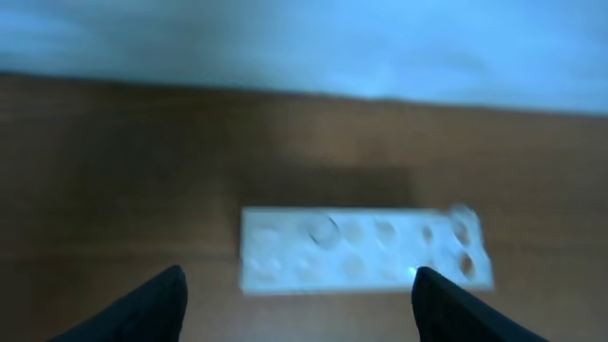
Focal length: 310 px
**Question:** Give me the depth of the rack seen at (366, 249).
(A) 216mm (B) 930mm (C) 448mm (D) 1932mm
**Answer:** A

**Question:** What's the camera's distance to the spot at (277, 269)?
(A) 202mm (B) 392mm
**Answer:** A

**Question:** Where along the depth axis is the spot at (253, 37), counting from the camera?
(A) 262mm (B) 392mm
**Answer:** A

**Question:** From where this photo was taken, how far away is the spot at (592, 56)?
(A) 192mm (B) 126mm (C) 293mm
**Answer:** C

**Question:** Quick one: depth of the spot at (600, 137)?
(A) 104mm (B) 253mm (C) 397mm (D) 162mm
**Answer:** C

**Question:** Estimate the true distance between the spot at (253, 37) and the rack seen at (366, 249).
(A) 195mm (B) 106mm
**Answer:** A

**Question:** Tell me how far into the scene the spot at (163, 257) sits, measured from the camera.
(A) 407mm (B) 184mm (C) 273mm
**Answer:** C

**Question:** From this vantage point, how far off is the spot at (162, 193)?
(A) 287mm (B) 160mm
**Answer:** A

